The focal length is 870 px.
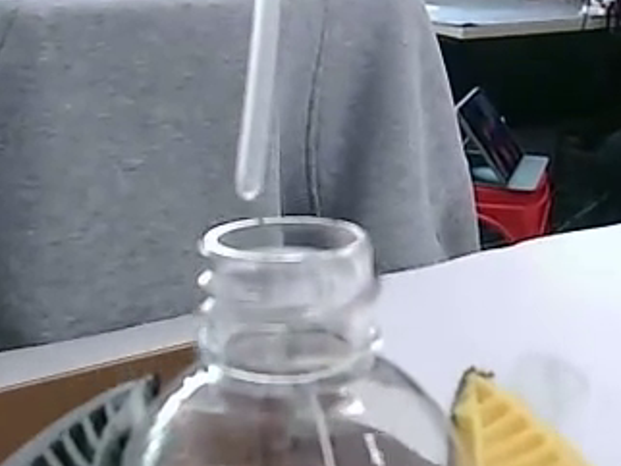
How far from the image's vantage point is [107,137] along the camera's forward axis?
46.6 centimetres

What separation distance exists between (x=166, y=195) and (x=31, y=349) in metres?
0.114

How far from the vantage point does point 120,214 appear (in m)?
0.484

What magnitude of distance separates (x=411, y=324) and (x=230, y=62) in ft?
0.609

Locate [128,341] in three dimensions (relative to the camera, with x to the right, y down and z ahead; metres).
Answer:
(-0.101, 0.061, 0.482)

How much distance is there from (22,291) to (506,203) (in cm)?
104.3

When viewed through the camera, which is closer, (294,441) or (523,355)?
(294,441)

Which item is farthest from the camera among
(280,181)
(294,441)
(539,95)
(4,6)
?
(539,95)

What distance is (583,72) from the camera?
1768 mm

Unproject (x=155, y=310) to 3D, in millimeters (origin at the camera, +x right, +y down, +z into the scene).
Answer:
(-91, 46, 511)

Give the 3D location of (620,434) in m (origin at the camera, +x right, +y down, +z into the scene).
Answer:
(0.123, 0.081, 0.367)

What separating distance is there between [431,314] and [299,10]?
0.681 ft

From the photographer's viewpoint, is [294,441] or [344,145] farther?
[344,145]

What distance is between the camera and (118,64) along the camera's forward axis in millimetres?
461

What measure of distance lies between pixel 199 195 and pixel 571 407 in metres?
0.238

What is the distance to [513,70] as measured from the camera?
5.785 feet

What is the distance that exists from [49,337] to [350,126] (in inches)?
9.42

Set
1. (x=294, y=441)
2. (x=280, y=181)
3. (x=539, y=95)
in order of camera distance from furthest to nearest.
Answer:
(x=539, y=95), (x=280, y=181), (x=294, y=441)

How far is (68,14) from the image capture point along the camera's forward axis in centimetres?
43.3

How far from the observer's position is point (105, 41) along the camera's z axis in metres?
0.452

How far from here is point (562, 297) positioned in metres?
0.475

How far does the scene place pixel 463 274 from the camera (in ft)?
1.636

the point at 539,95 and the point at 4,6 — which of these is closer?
the point at 4,6
